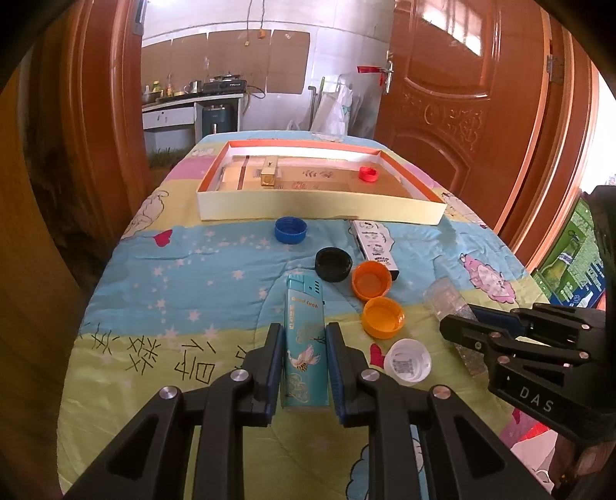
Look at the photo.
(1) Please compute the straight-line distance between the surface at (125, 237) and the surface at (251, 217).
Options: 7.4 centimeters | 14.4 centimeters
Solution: 14.4 centimeters
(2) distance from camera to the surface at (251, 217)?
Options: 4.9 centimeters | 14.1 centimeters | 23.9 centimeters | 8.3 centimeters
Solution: 23.9 centimeters
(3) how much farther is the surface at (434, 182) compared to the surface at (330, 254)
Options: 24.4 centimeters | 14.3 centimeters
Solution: 24.4 centimeters
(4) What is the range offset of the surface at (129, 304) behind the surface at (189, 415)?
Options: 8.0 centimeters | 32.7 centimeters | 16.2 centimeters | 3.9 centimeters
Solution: 8.0 centimeters
